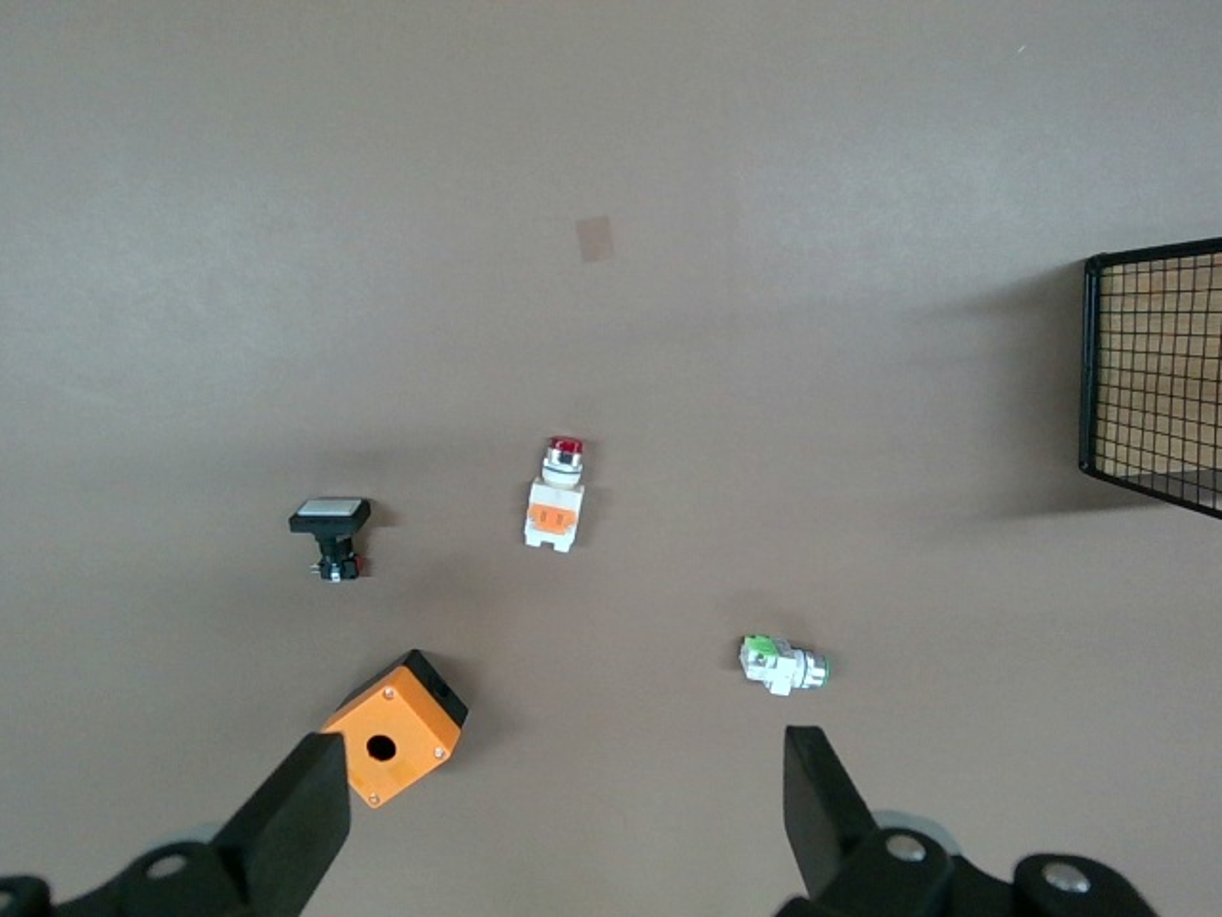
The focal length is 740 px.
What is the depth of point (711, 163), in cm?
51.0
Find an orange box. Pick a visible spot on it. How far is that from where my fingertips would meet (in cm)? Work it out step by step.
Where the fingertips would meet: pixel (570, 746), depth ≈ 16.4 cm
Orange box: pixel (401, 725), depth ≈ 53.4 cm
Ahead = object depth - fingertip depth = 53.4 - 16.4 = 37.0 cm
Right of the fingertips ≈ -14.5 cm
Down from the fingertips ≈ 12.5 cm
Distance = sqrt(ahead^2 + right^2 + down^2) = sqrt(37.0^2 + (-14.5)^2 + 12.5^2) = 41.7 cm
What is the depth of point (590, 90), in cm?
50.2
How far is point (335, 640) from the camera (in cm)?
58.9
